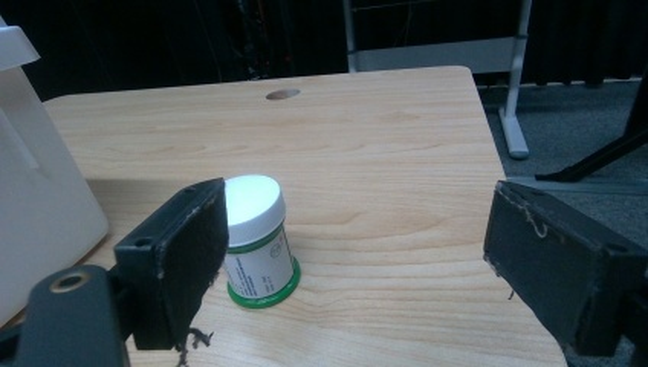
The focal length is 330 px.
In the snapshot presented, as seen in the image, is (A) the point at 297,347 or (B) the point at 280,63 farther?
(B) the point at 280,63

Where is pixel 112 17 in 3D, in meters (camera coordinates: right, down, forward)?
(-1.132, -0.888, 1.768)

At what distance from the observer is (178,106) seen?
495 millimetres

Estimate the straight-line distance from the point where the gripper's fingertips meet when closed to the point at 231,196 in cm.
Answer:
6.8

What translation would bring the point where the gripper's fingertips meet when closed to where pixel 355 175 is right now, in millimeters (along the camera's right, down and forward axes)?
(16, -13, 149)

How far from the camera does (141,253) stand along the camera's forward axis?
63 mm

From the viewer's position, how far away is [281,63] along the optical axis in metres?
2.103

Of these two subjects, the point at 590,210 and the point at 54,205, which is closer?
the point at 54,205

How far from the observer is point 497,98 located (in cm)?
198.9

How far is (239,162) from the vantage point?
1.011 ft

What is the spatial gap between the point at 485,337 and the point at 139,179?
299 mm

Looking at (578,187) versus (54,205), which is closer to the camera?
(54,205)

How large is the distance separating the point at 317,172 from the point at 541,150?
1519mm

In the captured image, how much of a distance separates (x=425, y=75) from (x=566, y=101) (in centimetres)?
184.9

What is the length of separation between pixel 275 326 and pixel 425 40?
1.982 metres

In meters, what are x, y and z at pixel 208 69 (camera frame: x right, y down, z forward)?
(-0.725, -0.717, 2.091)

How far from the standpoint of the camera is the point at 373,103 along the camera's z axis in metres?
0.391

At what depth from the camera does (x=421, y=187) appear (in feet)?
0.775

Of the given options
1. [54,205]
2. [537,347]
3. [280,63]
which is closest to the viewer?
[537,347]

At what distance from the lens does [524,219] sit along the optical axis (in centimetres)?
7.7

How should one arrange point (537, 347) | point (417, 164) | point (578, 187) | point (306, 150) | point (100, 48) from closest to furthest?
point (537, 347)
point (417, 164)
point (306, 150)
point (578, 187)
point (100, 48)

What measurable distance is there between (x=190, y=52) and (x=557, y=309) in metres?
2.311

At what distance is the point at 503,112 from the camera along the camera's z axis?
173.9cm

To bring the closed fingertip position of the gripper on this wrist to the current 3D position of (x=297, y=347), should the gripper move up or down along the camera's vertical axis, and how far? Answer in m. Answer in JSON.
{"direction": "down", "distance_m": 0.066}

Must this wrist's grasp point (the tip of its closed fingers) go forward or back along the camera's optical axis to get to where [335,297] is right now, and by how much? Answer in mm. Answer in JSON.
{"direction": "forward", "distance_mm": 53}

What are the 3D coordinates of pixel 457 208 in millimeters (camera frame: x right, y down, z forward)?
(85, 16, 210)

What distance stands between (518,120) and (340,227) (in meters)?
1.844
